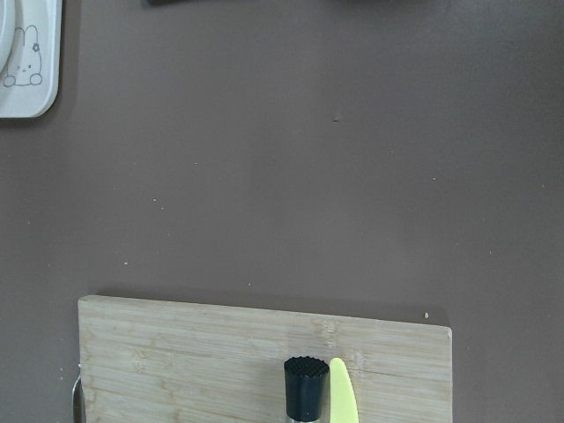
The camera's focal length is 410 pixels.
1. Under 30 inches from the camera, the point at (448, 342)?
Yes.
2. I want the one farther from the camera, the point at (217, 83) or the point at (399, 240). Answer in a sentence.
The point at (217, 83) is deeper.
3. How far does the camera sit from the point at (252, 32) (inches)? Answer in a sentence.
The depth is 13.4 inches.
4. What's the range from the camera to the point at (500, 172) (inches)? Tell me briefly.
Roughly 10.8 inches.
5. If I'm looking through this camera, how far away is the point at (99, 203) (inches)? Tell me briefly.
Somewhere near 15.9 inches.
6. Checking: how far is the point at (79, 248) from my camera right now (inches)? Tell me briefly.
About 16.3 inches.
